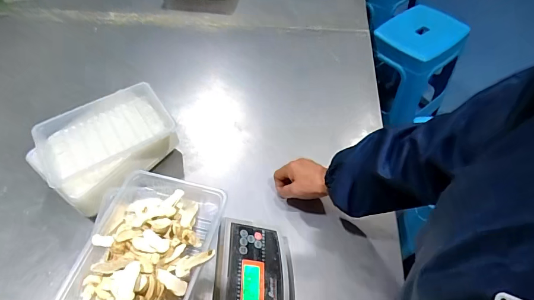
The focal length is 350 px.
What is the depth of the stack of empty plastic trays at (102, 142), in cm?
62.3
